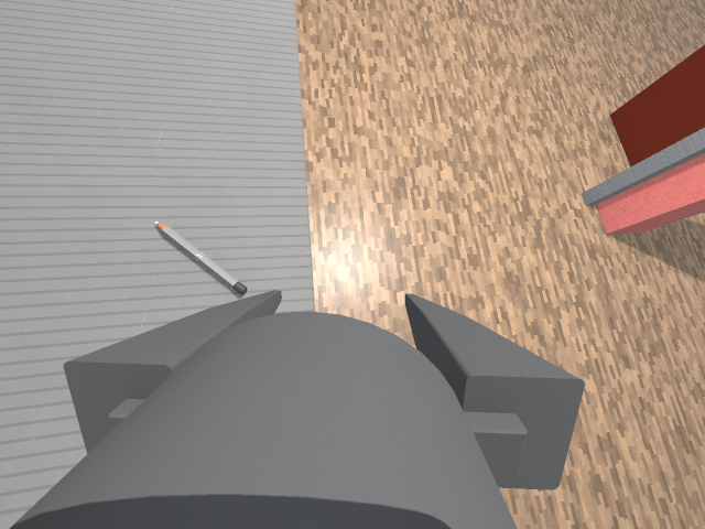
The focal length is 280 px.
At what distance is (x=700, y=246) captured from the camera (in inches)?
55.48

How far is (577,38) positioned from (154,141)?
2466 mm

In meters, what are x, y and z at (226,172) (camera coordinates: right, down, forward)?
(-0.133, -0.097, 0.294)

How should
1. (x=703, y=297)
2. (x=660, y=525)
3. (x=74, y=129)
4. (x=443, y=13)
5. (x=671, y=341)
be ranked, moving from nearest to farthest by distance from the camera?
(x=74, y=129) < (x=660, y=525) < (x=671, y=341) < (x=703, y=297) < (x=443, y=13)

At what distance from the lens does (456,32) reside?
1.518 m

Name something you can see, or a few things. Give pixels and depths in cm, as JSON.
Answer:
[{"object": "pencil", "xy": [203, 258], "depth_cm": 25.9}]

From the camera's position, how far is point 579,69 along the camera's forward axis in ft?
5.331

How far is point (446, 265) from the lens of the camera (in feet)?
3.679

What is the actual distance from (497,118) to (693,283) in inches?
48.06

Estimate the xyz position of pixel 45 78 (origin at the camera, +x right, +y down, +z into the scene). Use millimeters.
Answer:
(-315, -190, 287)

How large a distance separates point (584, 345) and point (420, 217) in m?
0.843

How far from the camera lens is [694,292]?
131.9cm

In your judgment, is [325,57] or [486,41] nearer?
[325,57]

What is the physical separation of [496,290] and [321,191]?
0.809 meters

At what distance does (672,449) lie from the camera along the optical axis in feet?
3.547

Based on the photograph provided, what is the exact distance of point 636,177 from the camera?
3.742ft

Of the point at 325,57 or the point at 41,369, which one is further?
the point at 325,57

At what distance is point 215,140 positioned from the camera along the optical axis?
30.2 cm
